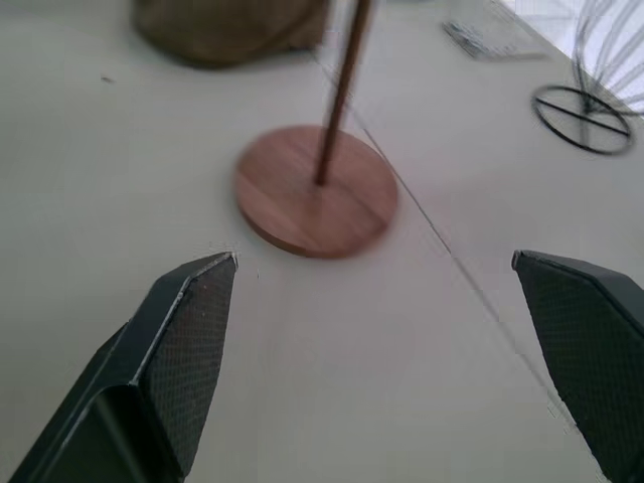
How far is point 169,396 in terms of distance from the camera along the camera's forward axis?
0.064 meters

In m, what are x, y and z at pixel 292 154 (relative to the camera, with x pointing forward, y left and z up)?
(0.351, 0.022, 0.076)

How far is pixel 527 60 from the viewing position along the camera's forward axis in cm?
56.0

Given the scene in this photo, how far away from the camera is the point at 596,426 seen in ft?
0.233

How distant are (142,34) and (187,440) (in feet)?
1.569

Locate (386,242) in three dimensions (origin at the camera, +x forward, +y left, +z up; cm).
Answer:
(32.7, -5.7, -0.1)

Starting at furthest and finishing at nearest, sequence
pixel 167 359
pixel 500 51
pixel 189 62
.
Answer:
1. pixel 500 51
2. pixel 189 62
3. pixel 167 359

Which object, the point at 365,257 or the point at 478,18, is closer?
the point at 365,257

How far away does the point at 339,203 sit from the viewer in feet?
1.078

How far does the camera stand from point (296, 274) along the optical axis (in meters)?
0.295

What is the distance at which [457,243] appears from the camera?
1.111 ft

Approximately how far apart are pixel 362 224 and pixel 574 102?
39.2cm

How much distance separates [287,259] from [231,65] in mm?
249

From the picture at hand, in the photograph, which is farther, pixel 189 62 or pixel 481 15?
pixel 481 15

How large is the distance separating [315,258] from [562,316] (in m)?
0.230

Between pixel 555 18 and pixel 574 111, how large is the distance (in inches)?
7.68

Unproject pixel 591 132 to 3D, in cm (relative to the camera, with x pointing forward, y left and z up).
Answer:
(47.6, -33.2, 13.2)

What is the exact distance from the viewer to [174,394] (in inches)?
2.56

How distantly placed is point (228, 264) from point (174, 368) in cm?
3.4

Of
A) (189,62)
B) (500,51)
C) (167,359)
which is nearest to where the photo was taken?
(167,359)

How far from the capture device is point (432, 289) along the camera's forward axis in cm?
30.7

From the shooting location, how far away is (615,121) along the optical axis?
1.637ft

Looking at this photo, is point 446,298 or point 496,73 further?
point 496,73
